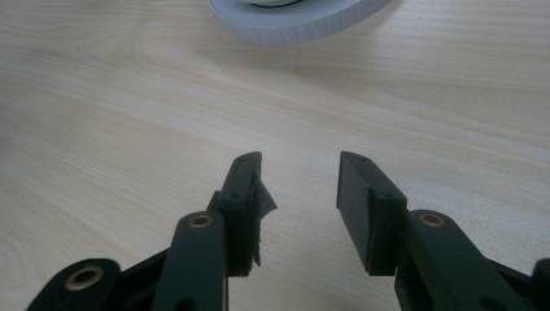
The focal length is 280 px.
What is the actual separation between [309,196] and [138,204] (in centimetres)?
11.1

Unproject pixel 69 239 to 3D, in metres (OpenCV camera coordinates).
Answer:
(-0.136, 0.056, 0.186)

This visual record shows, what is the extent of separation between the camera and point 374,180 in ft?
0.262

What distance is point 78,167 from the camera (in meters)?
0.213

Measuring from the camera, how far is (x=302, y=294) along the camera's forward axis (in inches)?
5.12

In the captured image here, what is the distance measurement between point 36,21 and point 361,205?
45.1cm

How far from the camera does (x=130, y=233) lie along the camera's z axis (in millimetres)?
173

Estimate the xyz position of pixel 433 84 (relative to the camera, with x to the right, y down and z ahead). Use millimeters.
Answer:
(87, -38, 153)

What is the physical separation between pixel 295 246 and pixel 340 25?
0.144 meters

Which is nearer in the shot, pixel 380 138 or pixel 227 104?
pixel 380 138

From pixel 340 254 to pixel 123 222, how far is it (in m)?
0.135

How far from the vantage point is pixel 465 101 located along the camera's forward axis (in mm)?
144

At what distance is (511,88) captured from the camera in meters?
0.140

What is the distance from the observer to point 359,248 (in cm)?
8.2

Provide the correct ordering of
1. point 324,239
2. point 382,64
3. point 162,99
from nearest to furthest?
point 324,239 → point 382,64 → point 162,99

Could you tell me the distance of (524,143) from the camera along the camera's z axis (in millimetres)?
128

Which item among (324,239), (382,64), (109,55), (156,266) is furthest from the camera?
(109,55)

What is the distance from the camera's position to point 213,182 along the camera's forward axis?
6.70 inches

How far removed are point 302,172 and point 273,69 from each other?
0.265 ft

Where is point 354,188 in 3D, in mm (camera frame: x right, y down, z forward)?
(24, 10, 86)

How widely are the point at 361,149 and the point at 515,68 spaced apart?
0.088m

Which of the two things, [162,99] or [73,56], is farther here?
[73,56]

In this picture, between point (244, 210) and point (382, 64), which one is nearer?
point (244, 210)
